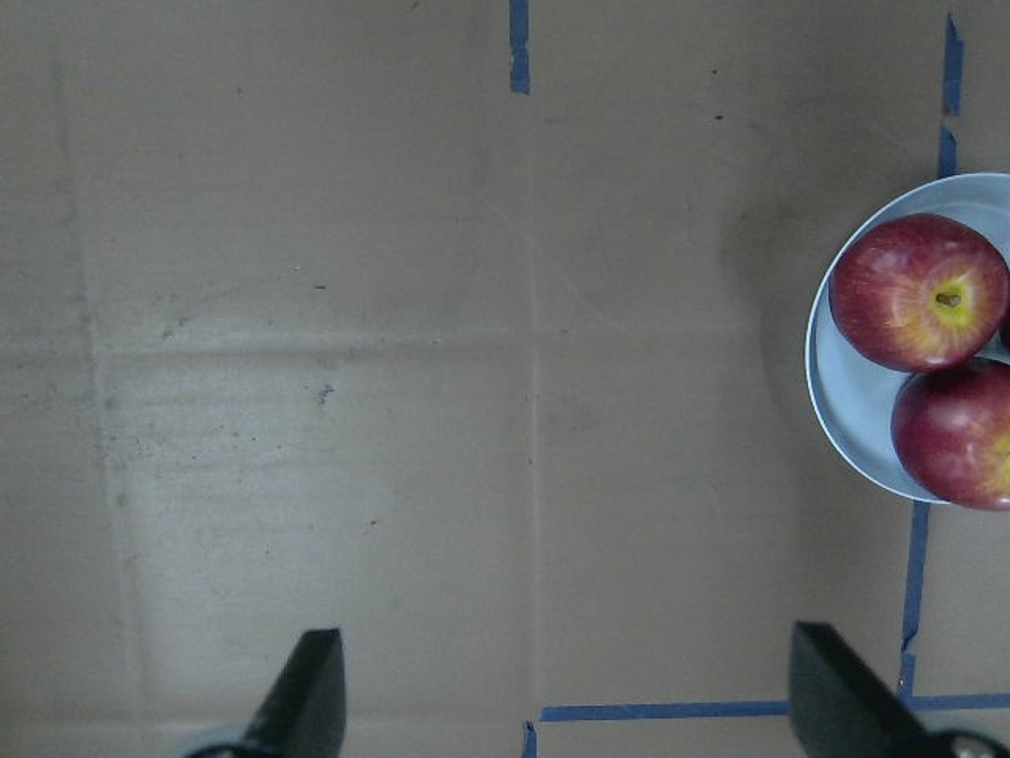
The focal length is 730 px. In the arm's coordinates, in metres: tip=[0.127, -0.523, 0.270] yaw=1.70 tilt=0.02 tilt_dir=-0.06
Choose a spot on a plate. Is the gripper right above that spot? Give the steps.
Plate: pixel (854, 390)
Going straight down, the gripper lands at: (532, 430)
Error right in the picture ≈ 0.182 m
Error up in the picture ≈ 0.021 m
Picture right, in the arm's axes = (cos(yaw), sin(yaw)) = (cos(1.70), sin(1.70)) = (-0.129, 0.992)
Picture up, in the arm's axes = (-sin(yaw), cos(yaw)) = (-0.992, -0.129)
Move = error right × picture right + error up × picture up = 0.182 × (-0.129, 0.992) + 0.021 × (-0.992, -0.129) = (-0.044, 0.178) m
Goal = tip + move = (0.127, -0.523) + (-0.044, 0.178) = (0.083, -0.345) m
Distance to move = √((-0.044)² + 0.178²) = 0.183 m
Lined up (within 0.02 m)? 0.183 ≥ 0.02, so no
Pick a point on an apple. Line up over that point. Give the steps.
Apple: pixel (920, 288)
Going straight down, the gripper lands at: (532, 430)
Error right in the picture ≈ 0.183 m
Error up in the picture ≈ 0.078 m
Picture right, in the arm's axes = (cos(yaw), sin(yaw)) = (cos(1.70), sin(1.70)) = (-0.129, 0.992)
Picture up, in the arm's axes = (-sin(yaw), cos(yaw)) = (-0.992, -0.129)
Move = error right × picture right + error up × picture up = 0.183 × (-0.129, 0.992) + 0.078 × (-0.992, -0.129) = (-0.101, 0.171) m
Goal = tip + move = (0.127, -0.523) + (-0.101, 0.171) = (0.026, -0.352) m
Distance to move = √((-0.101)² + 0.171²) = 0.199 m
Lined up before moving (within 0.02 m)? 0.199 ≥ 0.02, so no
